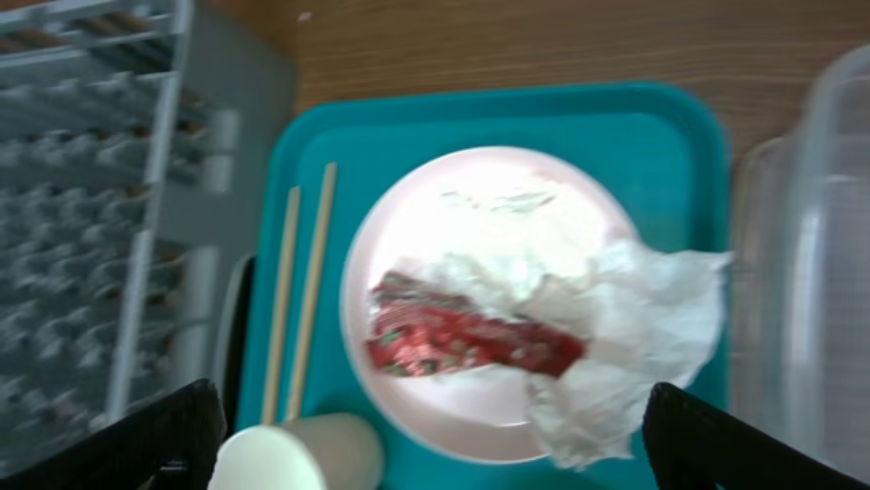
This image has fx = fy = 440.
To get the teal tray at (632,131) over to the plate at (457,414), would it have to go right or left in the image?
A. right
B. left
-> B. left
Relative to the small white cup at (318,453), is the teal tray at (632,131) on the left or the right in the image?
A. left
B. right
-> B. right
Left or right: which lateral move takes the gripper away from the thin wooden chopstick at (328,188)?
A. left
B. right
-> B. right
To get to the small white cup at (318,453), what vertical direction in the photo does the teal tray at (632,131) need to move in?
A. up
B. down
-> B. down
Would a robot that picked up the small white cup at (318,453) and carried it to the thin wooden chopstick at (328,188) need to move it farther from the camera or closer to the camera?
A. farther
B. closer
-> A. farther
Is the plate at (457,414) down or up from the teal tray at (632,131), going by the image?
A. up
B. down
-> B. down
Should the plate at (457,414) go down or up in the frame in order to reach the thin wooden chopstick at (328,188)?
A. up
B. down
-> A. up
